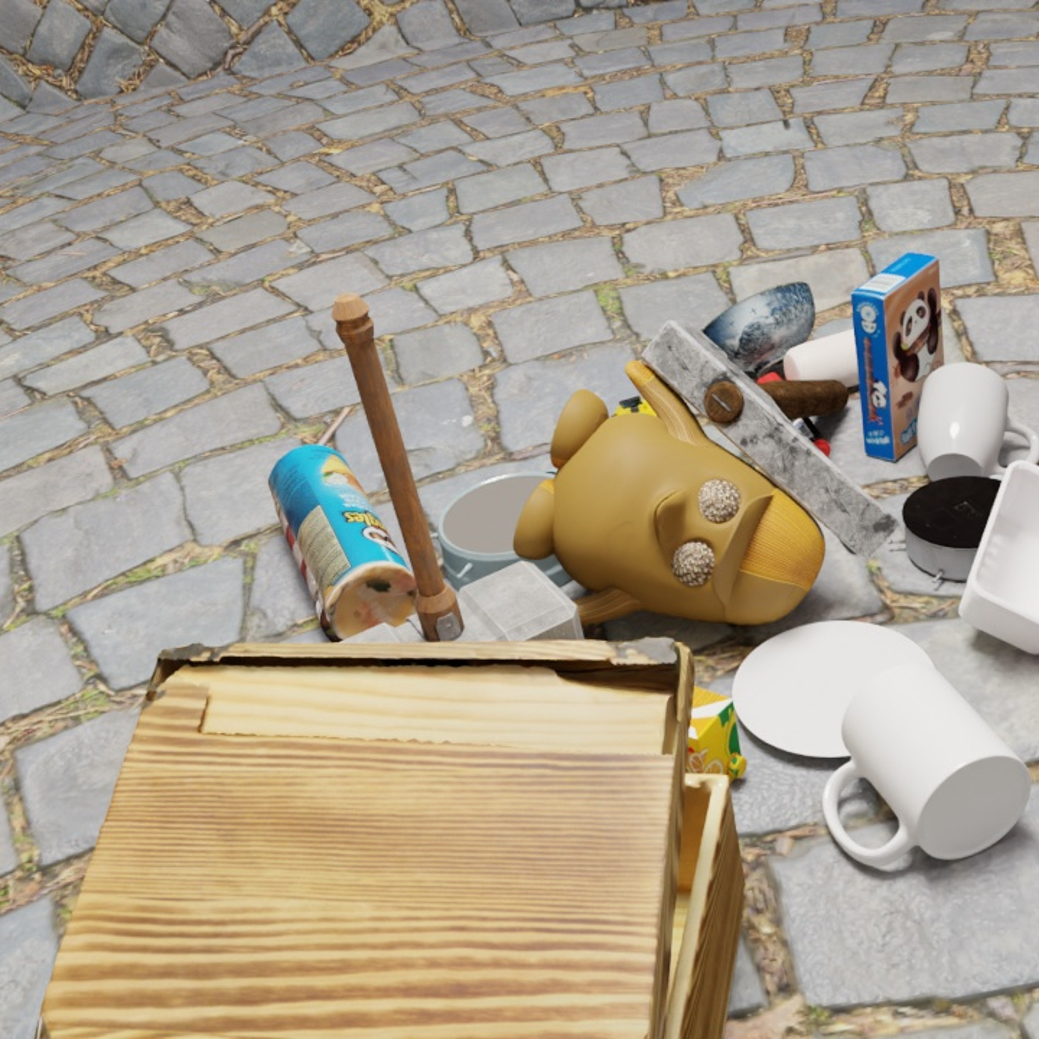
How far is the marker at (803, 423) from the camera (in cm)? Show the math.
Edge pixels: (764, 373), (831, 452)
Actual size parallel to the image plane ≈ 9.2 cm
Size in the image = √((831 − 764)² + (452 − 373)²) = 104 px
Focal length ≈ 1320 px
Distance = focal length × actual size ÷ size in the image = 1320 × 9.2 ÷ 104 = 116.8 cm
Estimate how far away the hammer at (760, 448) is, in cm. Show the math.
Edge pixels: (656, 336), (885, 544)
Actual size parallel to the image plane ≈ 24.5 cm
Size in the image = √((885 − 656)² + (544 − 336)²) = 309 px
Distance = focal length × actual size ÷ size in the image = 1320 × 24.5 ÷ 309 = 104.7 cm
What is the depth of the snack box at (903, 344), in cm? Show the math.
Edge pixels: (893, 261), (906, 453)
Actual size parallel to the image plane ≈ 16.1 cm
Size in the image = √((906 − 893)² + (453 − 261)²) = 192 px
Distance = focal length × actual size ÷ size in the image = 1320 × 16.1 ÷ 192 = 110.7 cm
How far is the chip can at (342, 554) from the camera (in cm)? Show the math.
Edge pixels: (301, 445), (377, 625)
Actual size parallel to the image plane ≈ 15.5 cm
Size in the image = √((377 − 301)² + (625 − 445)²) = 195 px
Distance = focal length × actual size ÷ size in the image = 1320 × 15.5 ÷ 195 = 104.9 cm
